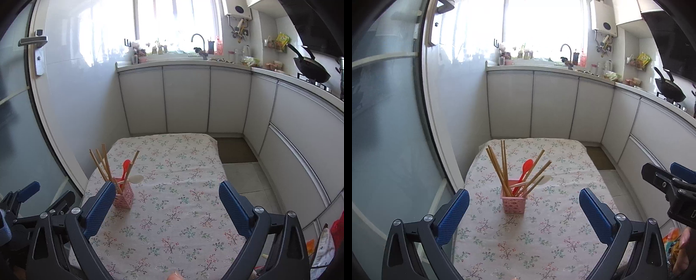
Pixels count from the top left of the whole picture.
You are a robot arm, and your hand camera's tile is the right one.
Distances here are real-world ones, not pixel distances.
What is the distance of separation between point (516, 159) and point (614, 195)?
832 millimetres

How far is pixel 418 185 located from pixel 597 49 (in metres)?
2.076

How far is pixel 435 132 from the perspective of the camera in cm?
28.7

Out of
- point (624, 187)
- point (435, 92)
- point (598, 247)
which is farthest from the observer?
point (624, 187)

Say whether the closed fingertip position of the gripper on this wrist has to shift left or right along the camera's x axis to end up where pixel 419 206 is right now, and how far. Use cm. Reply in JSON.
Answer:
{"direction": "left", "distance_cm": 25.0}

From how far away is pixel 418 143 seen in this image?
24.3 cm

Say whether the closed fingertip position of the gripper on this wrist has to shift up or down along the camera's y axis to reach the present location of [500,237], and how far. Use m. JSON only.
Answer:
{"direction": "down", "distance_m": 0.229}

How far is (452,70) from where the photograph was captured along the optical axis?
1.598 feet

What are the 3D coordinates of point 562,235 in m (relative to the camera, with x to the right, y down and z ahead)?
(0.122, 0.268, 0.350)

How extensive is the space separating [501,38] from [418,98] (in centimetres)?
161.8

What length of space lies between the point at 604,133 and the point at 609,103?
1.142 ft

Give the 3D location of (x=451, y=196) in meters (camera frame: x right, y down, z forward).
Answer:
(-0.256, 0.159, 0.394)

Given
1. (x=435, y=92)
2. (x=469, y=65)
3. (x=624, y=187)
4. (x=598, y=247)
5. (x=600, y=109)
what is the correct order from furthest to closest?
(x=600, y=109) > (x=624, y=187) > (x=469, y=65) > (x=598, y=247) > (x=435, y=92)

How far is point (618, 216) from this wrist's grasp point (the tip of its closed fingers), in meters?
0.092

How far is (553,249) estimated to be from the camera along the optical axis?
1.020 ft

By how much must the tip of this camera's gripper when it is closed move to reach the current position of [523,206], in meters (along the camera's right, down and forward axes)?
(-0.003, 0.138, 0.260)

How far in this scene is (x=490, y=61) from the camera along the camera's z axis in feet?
3.246

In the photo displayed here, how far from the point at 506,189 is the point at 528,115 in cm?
92.5

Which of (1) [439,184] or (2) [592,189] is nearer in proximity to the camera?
(1) [439,184]

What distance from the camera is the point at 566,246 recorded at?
0.316 meters

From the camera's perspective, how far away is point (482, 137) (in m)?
1.074

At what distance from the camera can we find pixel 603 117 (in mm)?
1164

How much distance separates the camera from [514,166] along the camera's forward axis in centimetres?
62.2

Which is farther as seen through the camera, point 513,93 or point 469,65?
point 513,93

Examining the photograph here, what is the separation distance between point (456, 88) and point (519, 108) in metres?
0.671

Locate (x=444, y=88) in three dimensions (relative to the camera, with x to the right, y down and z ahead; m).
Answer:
(-0.355, -0.280, 0.464)

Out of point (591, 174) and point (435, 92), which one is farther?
point (591, 174)
